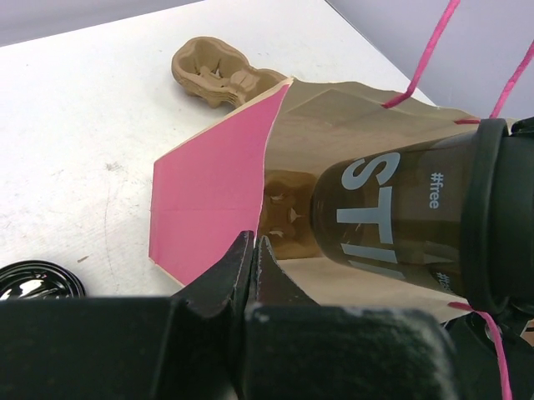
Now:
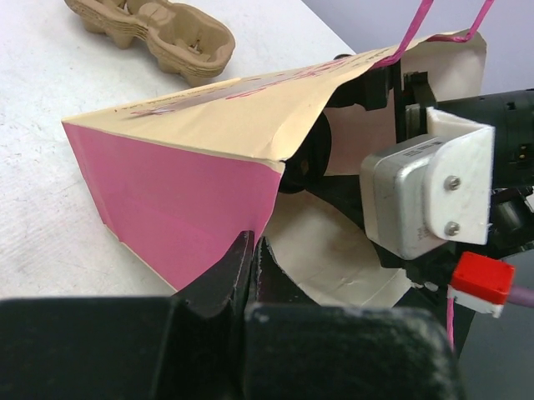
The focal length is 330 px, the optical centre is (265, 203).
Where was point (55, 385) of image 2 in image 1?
on the gripper
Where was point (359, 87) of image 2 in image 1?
moved
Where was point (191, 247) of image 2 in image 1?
hidden
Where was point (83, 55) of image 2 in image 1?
[183, 116]
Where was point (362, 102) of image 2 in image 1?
moved
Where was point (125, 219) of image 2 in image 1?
hidden
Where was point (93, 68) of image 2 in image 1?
[190, 128]
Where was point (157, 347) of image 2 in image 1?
on the gripper
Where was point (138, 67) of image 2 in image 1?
hidden
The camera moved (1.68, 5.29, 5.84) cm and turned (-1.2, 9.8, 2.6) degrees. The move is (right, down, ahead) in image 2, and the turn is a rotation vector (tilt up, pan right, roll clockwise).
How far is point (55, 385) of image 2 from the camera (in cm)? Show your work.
Match in image 1: it moves with the camera, so can't triangulate
Depth by eye ~ 2.9 cm
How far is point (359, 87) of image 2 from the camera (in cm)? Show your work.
Match in image 1: it moved, so can't triangulate
Depth by eye ~ 17.9 cm
